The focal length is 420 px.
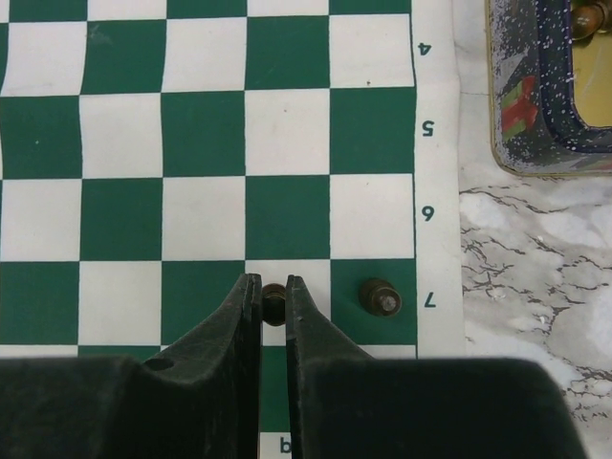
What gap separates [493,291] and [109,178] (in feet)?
0.580

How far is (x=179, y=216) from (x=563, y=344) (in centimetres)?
17.6

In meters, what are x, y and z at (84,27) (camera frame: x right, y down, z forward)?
(-0.102, -0.093, 0.186)

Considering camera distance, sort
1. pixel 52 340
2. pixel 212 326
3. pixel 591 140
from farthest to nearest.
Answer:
pixel 52 340 > pixel 591 140 > pixel 212 326

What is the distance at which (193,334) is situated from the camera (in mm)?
91

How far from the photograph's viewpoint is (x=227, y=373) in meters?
0.067

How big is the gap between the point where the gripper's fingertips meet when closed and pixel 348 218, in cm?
5.1

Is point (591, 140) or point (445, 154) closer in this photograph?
point (591, 140)

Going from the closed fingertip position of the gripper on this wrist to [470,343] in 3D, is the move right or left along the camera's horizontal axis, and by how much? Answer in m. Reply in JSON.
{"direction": "right", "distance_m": 0.082}

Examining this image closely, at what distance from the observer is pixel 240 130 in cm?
18.4

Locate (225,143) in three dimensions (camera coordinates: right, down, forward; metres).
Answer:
(-0.036, -0.038, 0.183)

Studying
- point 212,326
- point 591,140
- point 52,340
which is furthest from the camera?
point 52,340

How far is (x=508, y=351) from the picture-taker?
7.13 inches

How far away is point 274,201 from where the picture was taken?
182 mm

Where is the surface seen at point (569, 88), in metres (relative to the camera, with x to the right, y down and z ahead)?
(0.083, -0.044, 0.132)

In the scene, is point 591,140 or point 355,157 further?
point 355,157

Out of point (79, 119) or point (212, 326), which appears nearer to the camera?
point (212, 326)

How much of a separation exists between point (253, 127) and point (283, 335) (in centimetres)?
9.2

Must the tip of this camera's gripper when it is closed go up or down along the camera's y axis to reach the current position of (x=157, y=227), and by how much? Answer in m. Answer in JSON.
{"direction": "up", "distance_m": 0.021}

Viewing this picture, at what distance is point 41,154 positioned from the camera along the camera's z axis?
0.597 ft

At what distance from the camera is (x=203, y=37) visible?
7.34 inches

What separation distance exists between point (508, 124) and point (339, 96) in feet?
0.232

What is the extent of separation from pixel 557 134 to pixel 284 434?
0.512 ft

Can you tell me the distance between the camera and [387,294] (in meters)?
0.156

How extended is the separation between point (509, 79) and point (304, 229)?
0.103 m

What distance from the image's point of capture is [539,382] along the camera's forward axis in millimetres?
34

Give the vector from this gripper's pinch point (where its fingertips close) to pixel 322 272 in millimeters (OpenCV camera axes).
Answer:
(18, -1, 32)
